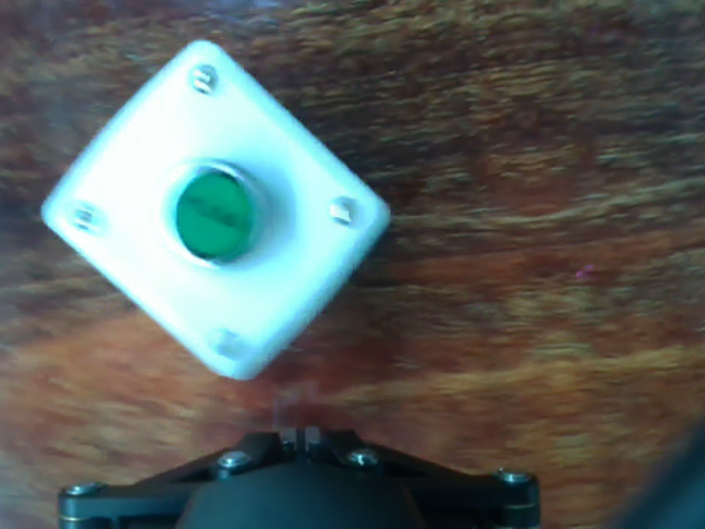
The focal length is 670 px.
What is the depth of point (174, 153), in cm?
19.3
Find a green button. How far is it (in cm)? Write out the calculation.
Pixel: (214, 215)
Edges: (215, 173), (215, 261)
Size in pixels = 261 − 173 = 88 px
True size ≈ 2.4 cm
Distance = focal length × true size / size in pixels = 670 × 2.4 / 88 = 18.3 cm
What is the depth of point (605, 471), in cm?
27.7
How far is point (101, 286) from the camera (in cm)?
27.0
